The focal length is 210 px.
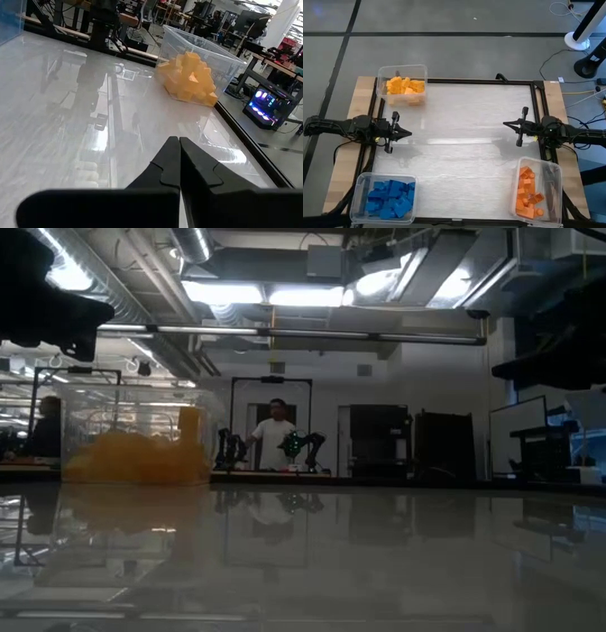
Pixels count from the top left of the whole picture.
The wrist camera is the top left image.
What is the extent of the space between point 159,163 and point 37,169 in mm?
203

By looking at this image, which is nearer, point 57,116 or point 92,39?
point 57,116

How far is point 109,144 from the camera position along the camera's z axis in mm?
298

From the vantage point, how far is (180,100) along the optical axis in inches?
21.29

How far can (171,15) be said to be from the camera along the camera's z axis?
4.38m

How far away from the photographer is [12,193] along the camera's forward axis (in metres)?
0.20

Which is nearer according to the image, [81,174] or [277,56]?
[81,174]

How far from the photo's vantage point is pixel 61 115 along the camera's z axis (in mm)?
315

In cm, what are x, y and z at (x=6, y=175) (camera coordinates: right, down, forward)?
(-14.7, 6.2, 20.9)

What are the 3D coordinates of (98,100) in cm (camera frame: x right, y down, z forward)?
(-10.0, -2.4, 38.6)

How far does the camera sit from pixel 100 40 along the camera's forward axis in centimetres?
68.5

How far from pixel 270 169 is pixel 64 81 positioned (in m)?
0.43

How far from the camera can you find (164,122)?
405mm

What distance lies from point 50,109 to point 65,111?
23 millimetres

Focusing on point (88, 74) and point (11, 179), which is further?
point (88, 74)

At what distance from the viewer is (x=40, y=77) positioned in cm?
38.4

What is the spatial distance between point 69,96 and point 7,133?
5.12 inches
